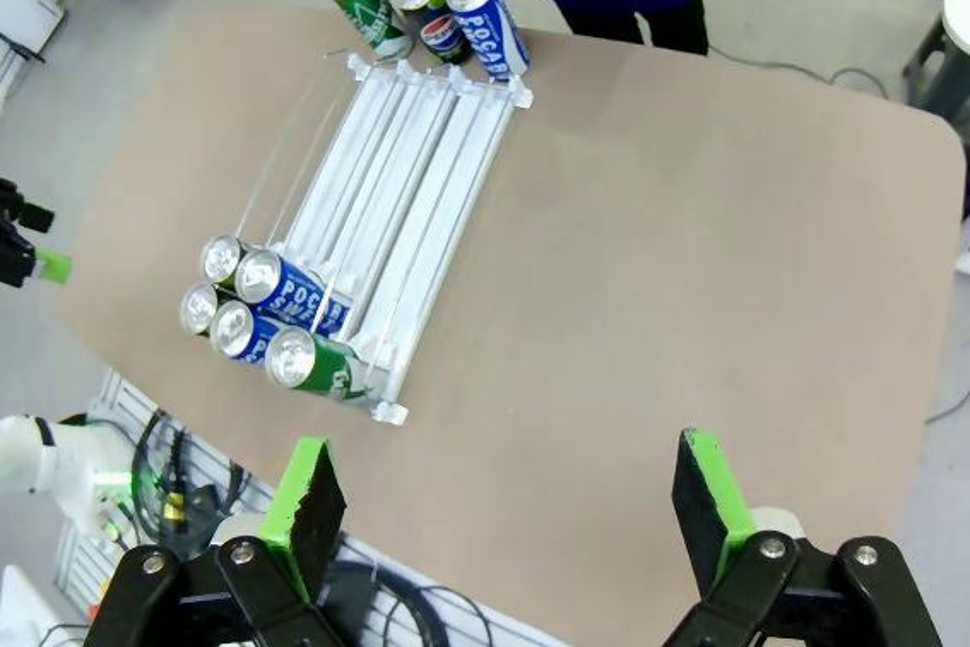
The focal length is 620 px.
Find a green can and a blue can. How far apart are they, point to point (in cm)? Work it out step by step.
Green can: pixel (308, 363), depth: about 48.2 cm
Blue can: pixel (271, 283), depth: about 52.0 cm
Offset in the image plane: about 8.0 cm
Depth offset = 52.0 - 48.2 = 3.8 cm
Total distance = sqrt(offset in the image plane^2 + depth offset^2) = sqrt(8.0^2 + 3.8^2) = 8.9 cm
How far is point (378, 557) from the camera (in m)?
0.692
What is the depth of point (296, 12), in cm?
84.2
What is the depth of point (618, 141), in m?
0.626
